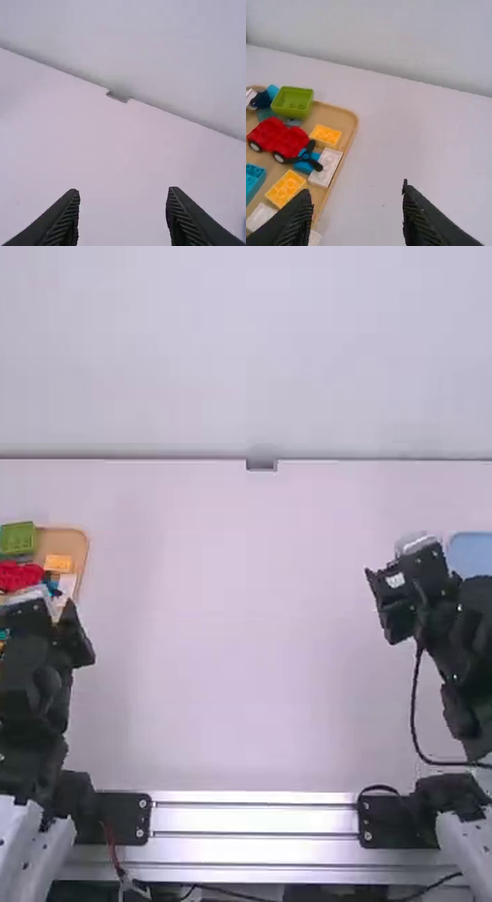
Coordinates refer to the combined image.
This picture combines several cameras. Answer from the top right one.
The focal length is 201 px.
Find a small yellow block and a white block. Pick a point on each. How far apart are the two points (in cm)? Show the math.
Small yellow block: pixel (325, 135), depth ≈ 34.3 cm
White block: pixel (325, 167), depth ≈ 31.3 cm
Offset across the image ≈ 4.8 cm
Depth offset = 34.3 - 31.3 = 3.0 cm
Total distance = √(offset across the image² + depth offset²) = √(4.8² + 3.0²) = 5.7 cm
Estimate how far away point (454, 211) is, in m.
0.295
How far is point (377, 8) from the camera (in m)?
0.454
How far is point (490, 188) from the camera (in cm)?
32.5
